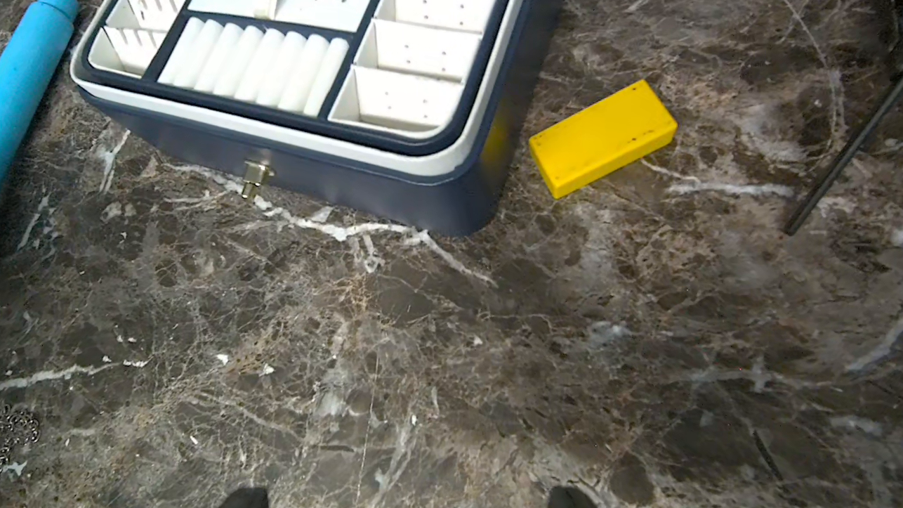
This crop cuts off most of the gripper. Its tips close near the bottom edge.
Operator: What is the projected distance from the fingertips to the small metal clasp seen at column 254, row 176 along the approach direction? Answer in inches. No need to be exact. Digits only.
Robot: 7
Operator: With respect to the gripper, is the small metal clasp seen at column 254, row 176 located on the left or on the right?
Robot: left
